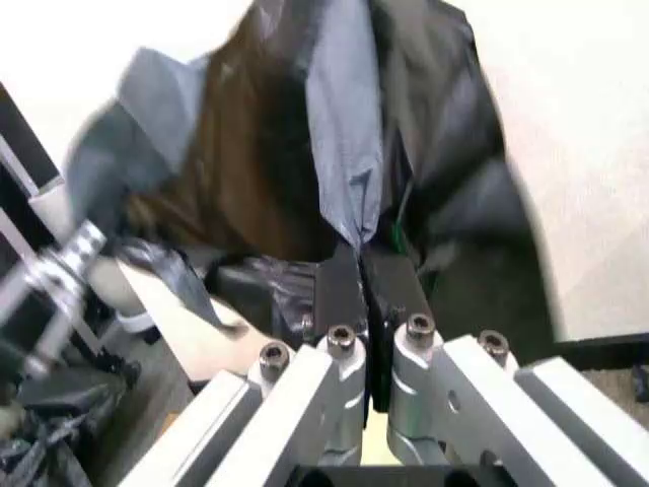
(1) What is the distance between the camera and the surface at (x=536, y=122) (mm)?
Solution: Approximately 403 millimetres.
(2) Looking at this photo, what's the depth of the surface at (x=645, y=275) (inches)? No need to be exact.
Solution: Roughly 18 inches.
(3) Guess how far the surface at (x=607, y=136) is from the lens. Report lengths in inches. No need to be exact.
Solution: The depth is 15 inches.
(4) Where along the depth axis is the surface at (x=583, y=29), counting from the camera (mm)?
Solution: Approximately 353 millimetres.
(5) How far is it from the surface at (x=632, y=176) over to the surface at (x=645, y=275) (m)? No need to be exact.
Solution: It comes to 0.12 metres.
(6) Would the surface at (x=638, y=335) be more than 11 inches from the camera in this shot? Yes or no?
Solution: yes
